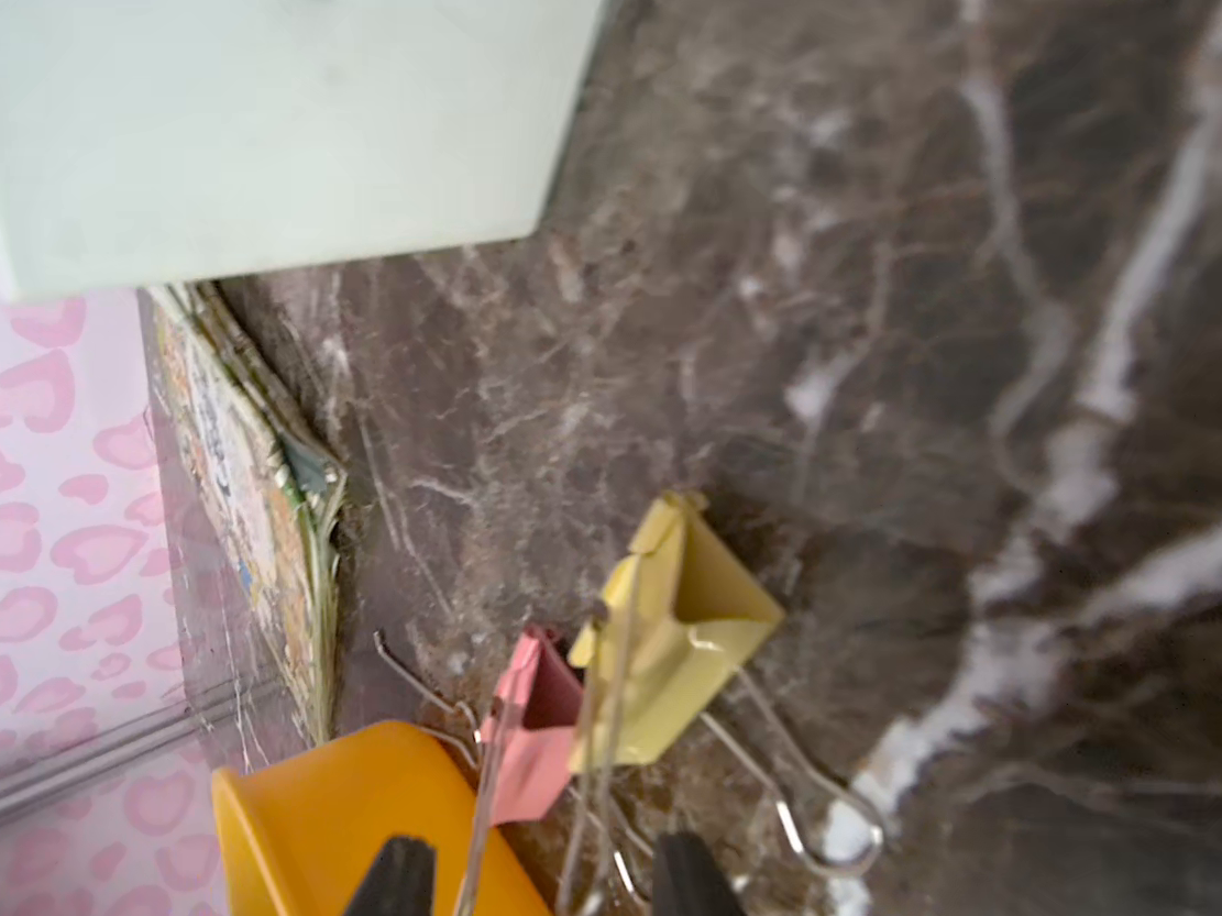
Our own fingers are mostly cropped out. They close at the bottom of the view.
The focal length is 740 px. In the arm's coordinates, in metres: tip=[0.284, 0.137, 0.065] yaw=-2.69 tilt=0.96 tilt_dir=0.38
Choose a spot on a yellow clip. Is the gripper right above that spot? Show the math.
Yellow clip: pixel (709, 614)
Where the gripper would land: (797, 709)
Error right in the picture ≈ -0.009 m
Error up in the picture ≈ 0.019 m
Picture right, in the arm's axes = (cos(yaw), sin(yaw)) = (cos(-2.69), sin(-2.69)) = (-0.900, -0.436)
Picture up, in the arm's axes = (-sin(yaw), cos(yaw)) = (0.436, -0.900)
Move = error right × picture right + error up × picture up = -0.009 × (-0.900, -0.436) + 0.019 × (0.436, -0.900) = (0.016, -0.013) m
Target = tip + move = (0.284, 0.137) + (0.016, -0.013) = (0.300, 0.124) m
Length of the move = √(0.016² + (-0.013)²) = 0.021 m
Lined up (within 0.02 m)? 0.021 ≥ 0.02, so no
